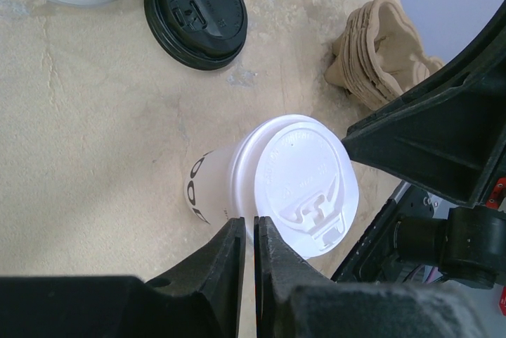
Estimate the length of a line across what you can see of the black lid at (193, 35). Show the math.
True size ≈ 7.8 cm
Edges: (154, 35), (245, 35)
Apparent size = 245 - 154 = 91 px
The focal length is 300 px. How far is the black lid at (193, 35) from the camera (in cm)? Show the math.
Distance = focal length · true size / apparent size = 300 · 7.8 / 91 = 25.7 cm
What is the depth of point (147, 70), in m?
0.241
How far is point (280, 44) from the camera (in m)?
0.325
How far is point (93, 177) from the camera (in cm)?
21.5
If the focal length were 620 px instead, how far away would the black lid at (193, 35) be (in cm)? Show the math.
Distance = focal length · true size / apparent size = 620 · 7.8 / 91 = 53.1 cm
